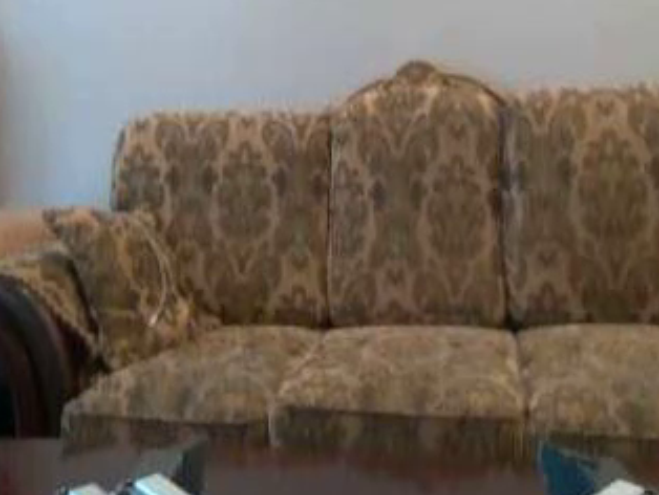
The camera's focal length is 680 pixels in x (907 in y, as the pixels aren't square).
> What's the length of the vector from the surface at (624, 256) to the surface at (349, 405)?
0.91 metres
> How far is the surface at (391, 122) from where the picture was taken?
2.11 metres
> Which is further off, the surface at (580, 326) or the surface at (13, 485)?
the surface at (580, 326)
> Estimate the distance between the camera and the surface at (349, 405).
1.49 metres
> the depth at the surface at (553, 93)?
2.02 metres
